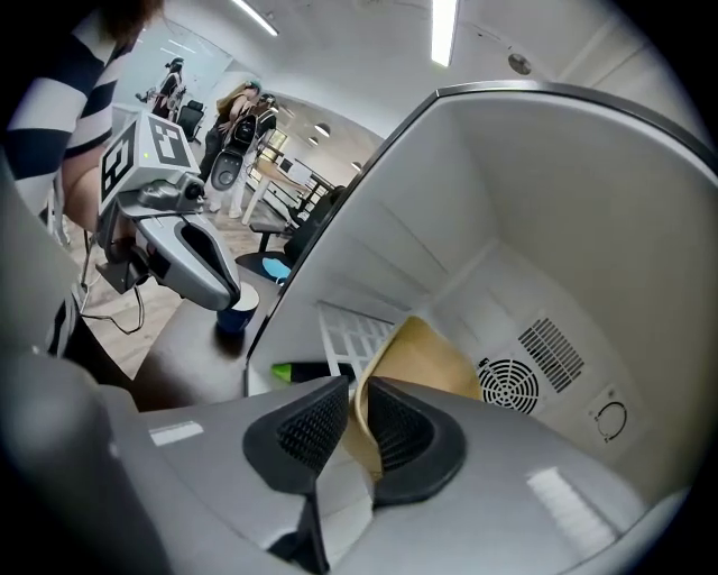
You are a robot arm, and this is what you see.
The spot at x=284, y=174 has a depth from the camera of 2123 millimetres.
In camera coordinates, the spot at x=472, y=330 has a depth of 215 millimetres.
Of the spot at x=498, y=318 and the spot at x=292, y=215, nearest the camera position is the spot at x=498, y=318.
The z-distance from the camera to the spot at x=290, y=247 is 1244 millimetres.
The camera's distance to the spot at x=465, y=174 comes out to 136 millimetres.
Measured in 3D, the distance from the spot at x=293, y=284 to the spot at x=465, y=174 is 212 millimetres.
